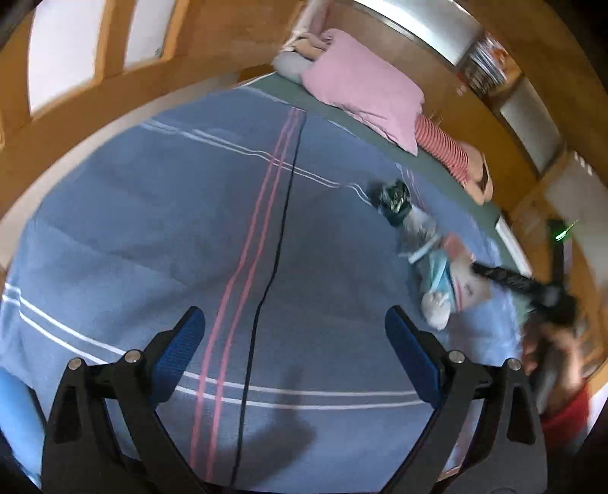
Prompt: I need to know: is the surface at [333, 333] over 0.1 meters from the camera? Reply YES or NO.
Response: YES

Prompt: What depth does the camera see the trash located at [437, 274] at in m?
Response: Estimated at 0.286 meters.

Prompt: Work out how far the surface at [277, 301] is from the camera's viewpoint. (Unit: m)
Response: It's about 0.213 meters away.

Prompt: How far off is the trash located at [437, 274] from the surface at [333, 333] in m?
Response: Around 0.184 meters.

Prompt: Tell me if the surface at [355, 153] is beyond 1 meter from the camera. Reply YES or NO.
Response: NO

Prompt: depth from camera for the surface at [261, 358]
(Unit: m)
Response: Somewhere near 0.176 meters.

